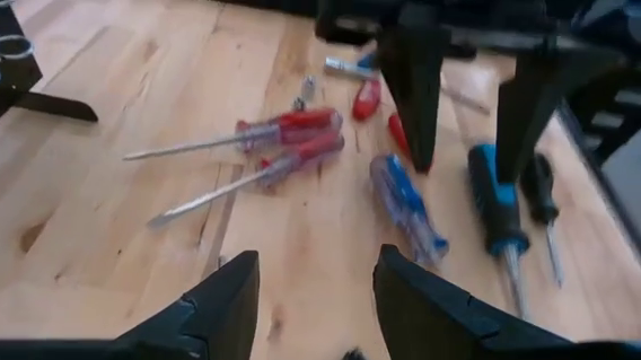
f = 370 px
If the metal shaft @ (161, 219) were pulled directly toward the silver shaft @ (550, 229), would it move to the right or left in the image?
Answer: Right.
To bring the metal shaft @ (161, 219) and the gripper together by moving only the gripper, which way should it go in the camera view: left or right?
Answer: Left.
